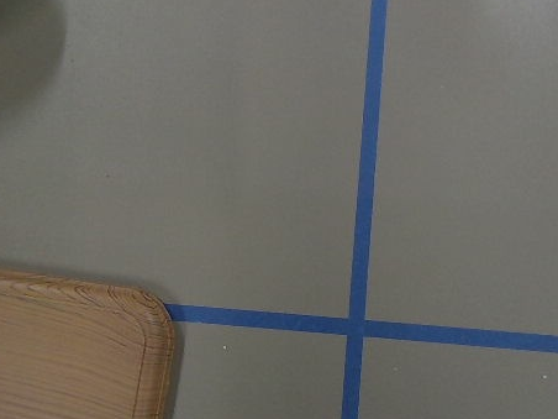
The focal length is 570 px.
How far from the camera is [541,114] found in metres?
0.34

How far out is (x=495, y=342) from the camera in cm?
33.2

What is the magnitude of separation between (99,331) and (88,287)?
0.093 feet

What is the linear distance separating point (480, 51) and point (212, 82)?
171 millimetres

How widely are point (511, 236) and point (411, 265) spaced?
0.06 meters

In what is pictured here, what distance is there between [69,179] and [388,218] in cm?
20.3

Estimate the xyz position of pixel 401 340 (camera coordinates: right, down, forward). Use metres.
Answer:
(0.074, 0.078, 0.339)

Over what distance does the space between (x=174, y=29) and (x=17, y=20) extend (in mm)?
106

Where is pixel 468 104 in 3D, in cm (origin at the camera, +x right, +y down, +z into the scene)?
(11.8, -6.5, 35.0)

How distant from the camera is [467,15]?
0.36 metres

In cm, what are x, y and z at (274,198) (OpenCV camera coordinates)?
(-0.3, -0.7, 35.9)

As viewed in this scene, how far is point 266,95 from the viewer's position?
367 millimetres

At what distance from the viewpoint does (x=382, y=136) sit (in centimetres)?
35.5

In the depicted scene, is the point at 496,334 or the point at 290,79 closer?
the point at 496,334

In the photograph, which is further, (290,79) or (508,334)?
(290,79)

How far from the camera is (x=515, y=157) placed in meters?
0.34

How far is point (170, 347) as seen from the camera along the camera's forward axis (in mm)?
351

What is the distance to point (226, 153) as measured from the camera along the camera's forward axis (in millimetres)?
366

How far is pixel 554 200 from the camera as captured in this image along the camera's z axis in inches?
13.26

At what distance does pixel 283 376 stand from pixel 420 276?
10.2cm

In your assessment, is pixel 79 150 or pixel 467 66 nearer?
pixel 467 66
